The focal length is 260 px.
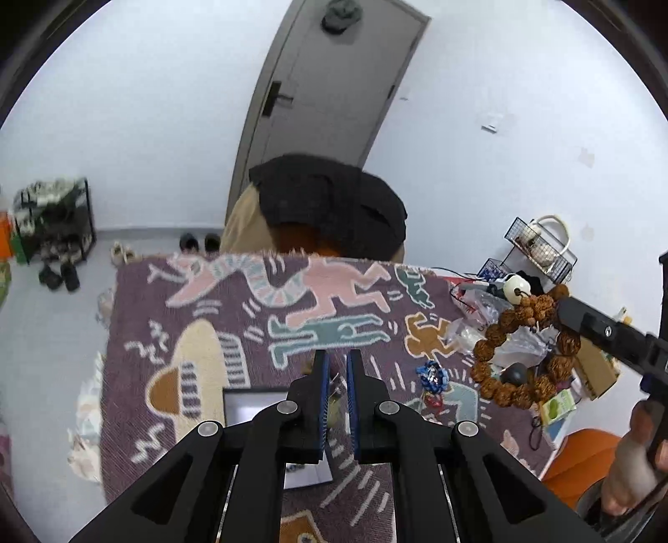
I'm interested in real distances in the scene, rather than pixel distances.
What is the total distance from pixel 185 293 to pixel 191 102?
1.305 meters

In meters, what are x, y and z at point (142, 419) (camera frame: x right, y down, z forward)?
(-0.224, 0.150, 0.205)

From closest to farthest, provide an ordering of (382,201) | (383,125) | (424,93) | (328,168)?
(328,168) < (382,201) < (424,93) < (383,125)

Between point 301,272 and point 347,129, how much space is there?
4.677ft

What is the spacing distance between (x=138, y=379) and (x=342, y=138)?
171.4 centimetres

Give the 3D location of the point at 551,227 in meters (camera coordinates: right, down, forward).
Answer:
(0.800, -0.232, 0.684)

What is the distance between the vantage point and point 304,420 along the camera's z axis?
0.244ft

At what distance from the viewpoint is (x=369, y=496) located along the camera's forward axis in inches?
9.37

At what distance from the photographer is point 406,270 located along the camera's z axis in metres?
0.624

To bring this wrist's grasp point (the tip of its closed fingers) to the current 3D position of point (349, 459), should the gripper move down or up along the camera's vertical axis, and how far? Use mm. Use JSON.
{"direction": "down", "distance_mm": 176}

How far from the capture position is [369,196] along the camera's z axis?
2.281ft

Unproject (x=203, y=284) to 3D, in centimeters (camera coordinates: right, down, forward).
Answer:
(-22.2, -1.0, 39.1)

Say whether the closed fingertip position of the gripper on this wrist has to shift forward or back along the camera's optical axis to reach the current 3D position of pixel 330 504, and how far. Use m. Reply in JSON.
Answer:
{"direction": "forward", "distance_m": 0.088}

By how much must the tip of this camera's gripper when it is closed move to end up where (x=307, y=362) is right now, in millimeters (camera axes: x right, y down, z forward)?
(-41, 70, 234)

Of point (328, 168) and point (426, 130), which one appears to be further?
point (426, 130)

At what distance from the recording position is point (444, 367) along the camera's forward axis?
45.1cm

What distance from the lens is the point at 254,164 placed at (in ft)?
4.588

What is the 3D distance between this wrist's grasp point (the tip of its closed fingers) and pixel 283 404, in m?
0.055

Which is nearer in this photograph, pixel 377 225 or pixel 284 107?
pixel 377 225

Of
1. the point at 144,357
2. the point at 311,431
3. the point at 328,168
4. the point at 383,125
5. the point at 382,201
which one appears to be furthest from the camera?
the point at 383,125

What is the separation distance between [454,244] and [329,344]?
953 millimetres

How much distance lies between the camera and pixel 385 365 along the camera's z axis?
16.13 inches

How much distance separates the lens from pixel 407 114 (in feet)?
4.181

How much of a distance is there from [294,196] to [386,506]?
0.632 metres

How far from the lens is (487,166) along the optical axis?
2.963 ft

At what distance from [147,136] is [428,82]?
65.33 inches

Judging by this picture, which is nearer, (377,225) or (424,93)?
(377,225)
